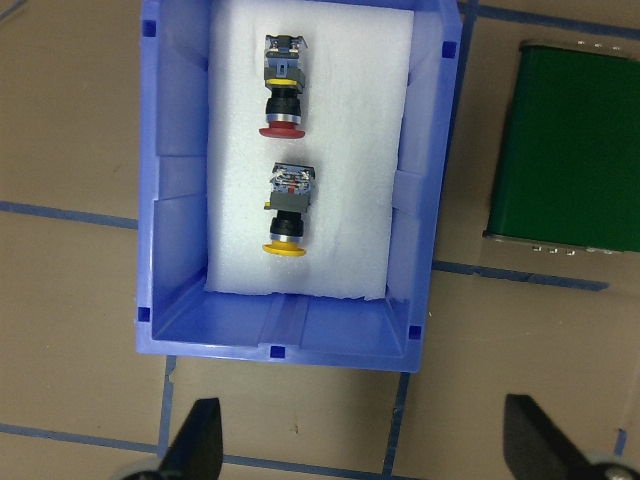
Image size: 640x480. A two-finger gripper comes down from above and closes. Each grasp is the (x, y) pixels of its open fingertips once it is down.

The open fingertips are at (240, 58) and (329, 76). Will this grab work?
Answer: Yes

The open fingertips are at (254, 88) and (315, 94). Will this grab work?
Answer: Yes

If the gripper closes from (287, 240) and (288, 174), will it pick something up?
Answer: No

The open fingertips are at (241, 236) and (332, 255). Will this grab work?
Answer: Yes

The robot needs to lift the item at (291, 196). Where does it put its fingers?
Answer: [[255, 204], [320, 211]]

